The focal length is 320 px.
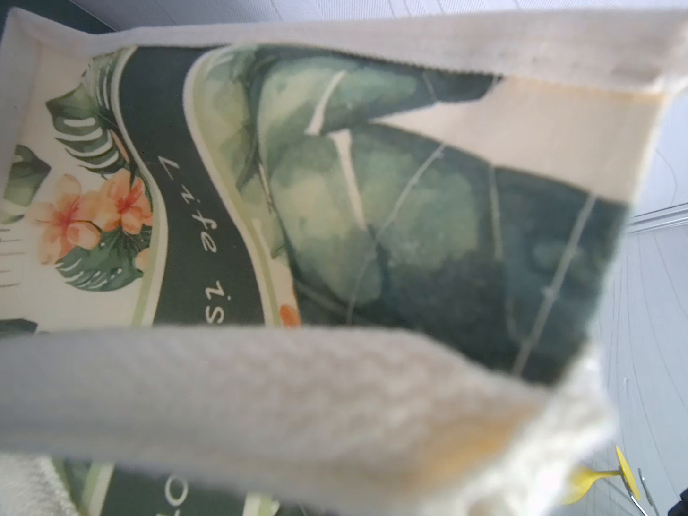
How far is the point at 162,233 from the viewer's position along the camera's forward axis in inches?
6.57

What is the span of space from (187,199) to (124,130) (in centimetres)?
4.7

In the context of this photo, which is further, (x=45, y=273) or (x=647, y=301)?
(x=647, y=301)

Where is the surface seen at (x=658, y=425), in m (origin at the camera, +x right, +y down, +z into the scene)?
(0.648, 0.324, 0.600)

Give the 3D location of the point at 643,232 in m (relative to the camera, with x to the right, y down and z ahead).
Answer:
(0.723, -0.057, 0.695)

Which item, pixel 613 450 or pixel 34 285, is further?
pixel 613 450

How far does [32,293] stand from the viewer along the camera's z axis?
17.9cm

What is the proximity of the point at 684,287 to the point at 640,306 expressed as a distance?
0.089 metres

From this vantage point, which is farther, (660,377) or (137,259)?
(660,377)

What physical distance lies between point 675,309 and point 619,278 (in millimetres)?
114

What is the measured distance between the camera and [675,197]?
23.71 inches

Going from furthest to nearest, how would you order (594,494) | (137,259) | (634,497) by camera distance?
(594,494) → (634,497) → (137,259)

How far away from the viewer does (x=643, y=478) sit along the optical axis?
59.4 centimetres

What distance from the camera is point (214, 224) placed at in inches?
6.07

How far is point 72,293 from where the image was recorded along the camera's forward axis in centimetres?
17.9

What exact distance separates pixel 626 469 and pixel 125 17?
1051mm

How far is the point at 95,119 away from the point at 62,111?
2.3cm

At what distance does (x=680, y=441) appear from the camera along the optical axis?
0.573 meters

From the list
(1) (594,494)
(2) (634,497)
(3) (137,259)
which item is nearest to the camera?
(3) (137,259)

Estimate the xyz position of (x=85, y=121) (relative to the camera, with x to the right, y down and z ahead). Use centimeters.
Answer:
(-13.6, -6.8, 18.0)

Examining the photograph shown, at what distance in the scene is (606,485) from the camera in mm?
613

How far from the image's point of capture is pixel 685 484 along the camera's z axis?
55.5cm

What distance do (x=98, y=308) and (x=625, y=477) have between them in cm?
89.1
